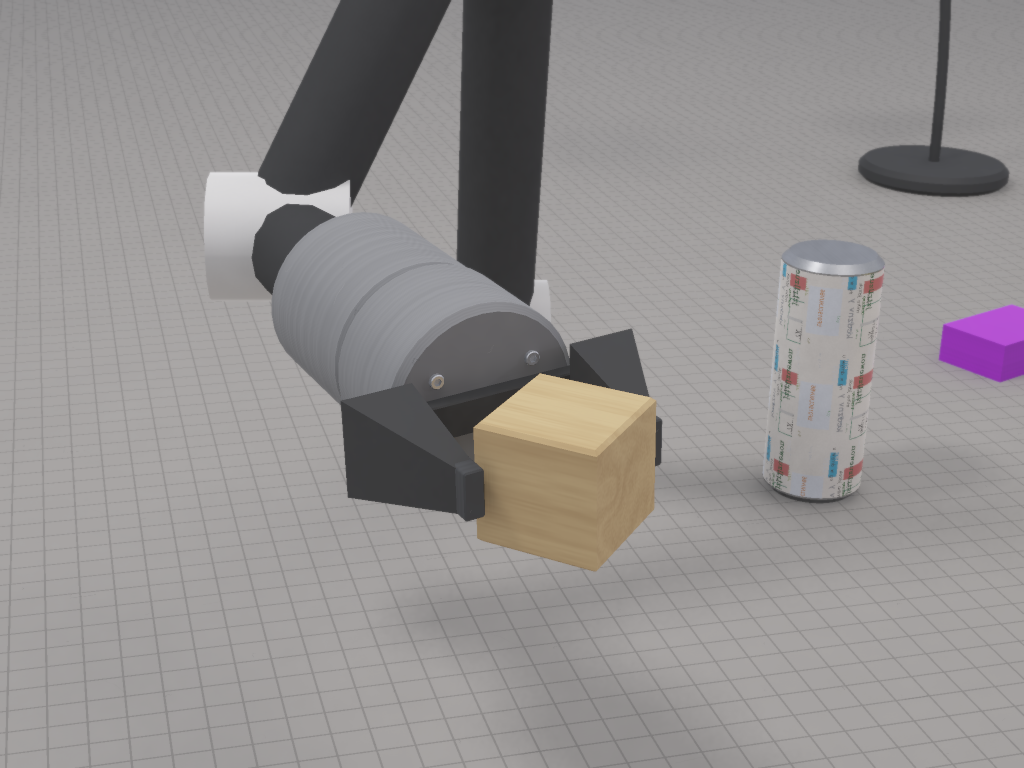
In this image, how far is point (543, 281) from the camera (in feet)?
2.764

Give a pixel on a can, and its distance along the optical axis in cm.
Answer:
[822, 369], 83.7 cm

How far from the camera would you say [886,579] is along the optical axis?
0.791 m

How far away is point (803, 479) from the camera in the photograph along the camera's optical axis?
0.862m

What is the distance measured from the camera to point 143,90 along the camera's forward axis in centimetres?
183.6

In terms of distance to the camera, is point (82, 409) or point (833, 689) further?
point (82, 409)

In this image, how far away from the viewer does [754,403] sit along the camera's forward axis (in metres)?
1.000

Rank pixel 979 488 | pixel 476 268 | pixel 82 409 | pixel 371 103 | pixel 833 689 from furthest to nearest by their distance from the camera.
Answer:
1. pixel 82 409
2. pixel 979 488
3. pixel 476 268
4. pixel 833 689
5. pixel 371 103

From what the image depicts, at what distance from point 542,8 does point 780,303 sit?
22.3 cm

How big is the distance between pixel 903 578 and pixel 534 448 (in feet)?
1.295

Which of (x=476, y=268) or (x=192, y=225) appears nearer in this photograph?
(x=476, y=268)

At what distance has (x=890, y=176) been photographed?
4.877 feet

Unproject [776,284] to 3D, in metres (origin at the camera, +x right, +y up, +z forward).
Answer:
(0.200, 0.075, 1.223)

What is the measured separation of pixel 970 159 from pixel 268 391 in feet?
2.702

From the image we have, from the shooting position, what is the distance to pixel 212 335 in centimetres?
109.2

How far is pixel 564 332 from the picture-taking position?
43.82 inches

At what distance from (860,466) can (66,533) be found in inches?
16.45

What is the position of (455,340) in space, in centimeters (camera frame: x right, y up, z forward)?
(-1.8, 1.3, 50.1)
